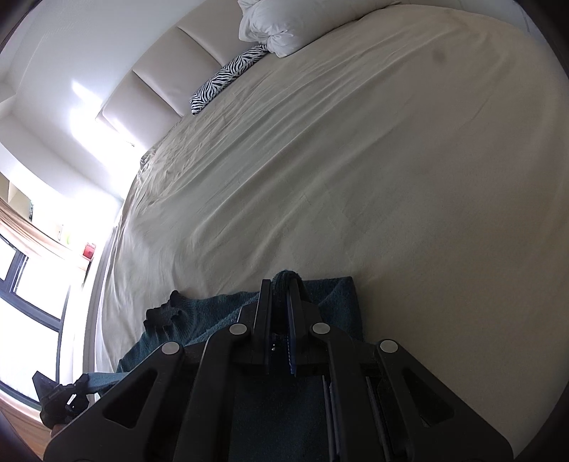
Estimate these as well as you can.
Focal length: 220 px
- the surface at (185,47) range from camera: 42.6 in.
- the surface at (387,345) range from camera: 2.4 in.
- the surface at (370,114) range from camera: 9.4 in.
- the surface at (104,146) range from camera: 58.7 in.
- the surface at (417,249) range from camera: 5.8 in.
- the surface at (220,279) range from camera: 10.1 in.
